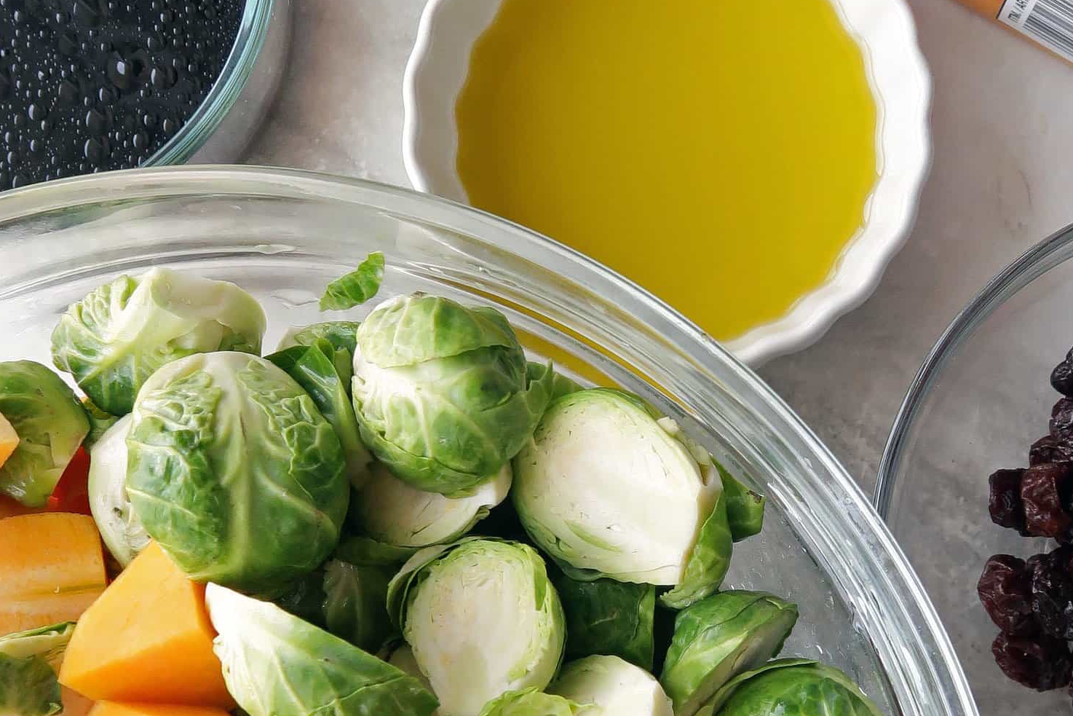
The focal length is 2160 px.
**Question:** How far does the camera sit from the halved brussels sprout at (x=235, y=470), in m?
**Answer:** 0.274m

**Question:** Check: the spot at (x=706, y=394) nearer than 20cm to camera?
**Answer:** No

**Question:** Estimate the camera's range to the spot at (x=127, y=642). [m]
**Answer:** 0.272m

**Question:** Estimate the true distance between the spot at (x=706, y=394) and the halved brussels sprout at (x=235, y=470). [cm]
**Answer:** 7.5cm

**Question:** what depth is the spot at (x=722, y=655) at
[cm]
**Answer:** 29.1cm

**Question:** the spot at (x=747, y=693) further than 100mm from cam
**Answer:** Yes

